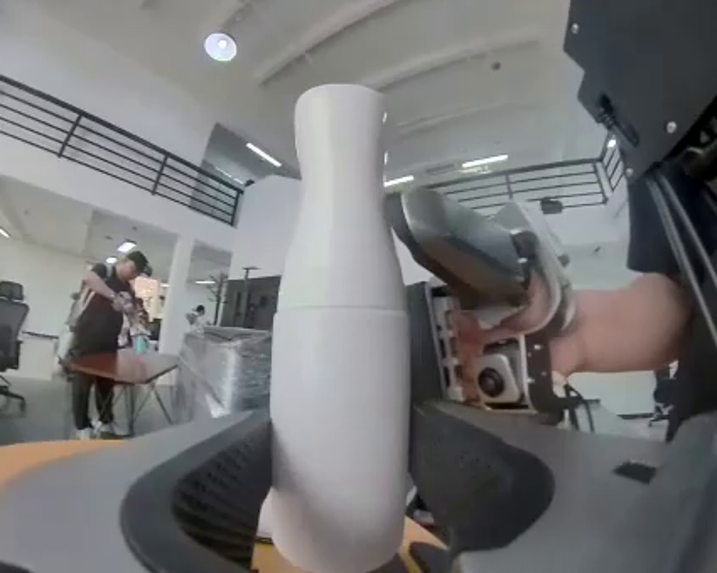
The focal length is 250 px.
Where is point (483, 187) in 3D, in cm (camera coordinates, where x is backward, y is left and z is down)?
(-507.4, -274.5, -212.2)

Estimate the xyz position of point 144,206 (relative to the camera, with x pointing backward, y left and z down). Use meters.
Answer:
(-3.782, 4.086, -1.524)

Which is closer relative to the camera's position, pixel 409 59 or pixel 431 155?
pixel 409 59

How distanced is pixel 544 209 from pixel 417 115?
434.7 cm

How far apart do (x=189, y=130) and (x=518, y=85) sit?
8.219m

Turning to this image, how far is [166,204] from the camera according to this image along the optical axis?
4.153 meters

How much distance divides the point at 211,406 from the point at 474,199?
5.652m

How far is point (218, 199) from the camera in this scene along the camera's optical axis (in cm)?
532.1

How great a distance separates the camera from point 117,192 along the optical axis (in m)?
3.308

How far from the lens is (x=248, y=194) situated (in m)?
5.521

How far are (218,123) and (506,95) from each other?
7.652 metres

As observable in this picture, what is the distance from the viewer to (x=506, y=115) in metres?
5.949

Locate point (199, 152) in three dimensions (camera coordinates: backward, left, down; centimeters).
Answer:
(-490.1, 371.6, -318.3)

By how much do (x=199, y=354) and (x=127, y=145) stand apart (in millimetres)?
5068

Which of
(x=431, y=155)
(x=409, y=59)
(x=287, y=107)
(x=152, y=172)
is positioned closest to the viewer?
(x=152, y=172)

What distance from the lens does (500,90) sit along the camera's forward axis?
5.189 m

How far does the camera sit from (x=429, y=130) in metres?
7.070

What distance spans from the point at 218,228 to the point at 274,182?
1.671 meters

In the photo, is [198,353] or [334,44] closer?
[198,353]

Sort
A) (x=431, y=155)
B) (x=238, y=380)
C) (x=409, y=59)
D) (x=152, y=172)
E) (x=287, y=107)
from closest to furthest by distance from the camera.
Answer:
1. (x=238, y=380)
2. (x=152, y=172)
3. (x=409, y=59)
4. (x=287, y=107)
5. (x=431, y=155)

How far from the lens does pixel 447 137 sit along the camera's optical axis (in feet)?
23.691

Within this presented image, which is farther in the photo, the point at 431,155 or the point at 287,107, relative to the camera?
the point at 431,155

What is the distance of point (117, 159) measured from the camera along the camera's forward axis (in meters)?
3.324
